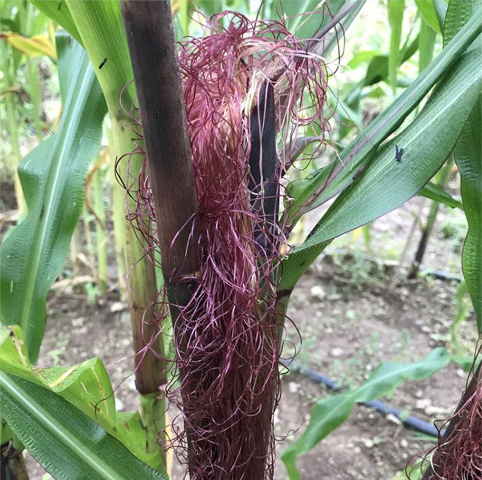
Give the 3D distance separating the green corn leaf located at (347, 401) and the black irrigation tubing located at (371, 404). Use inches. 9.5 inches.
the green corn leaf located at (347, 401) or the black irrigation tubing located at (371, 404) nearer to camera The green corn leaf.
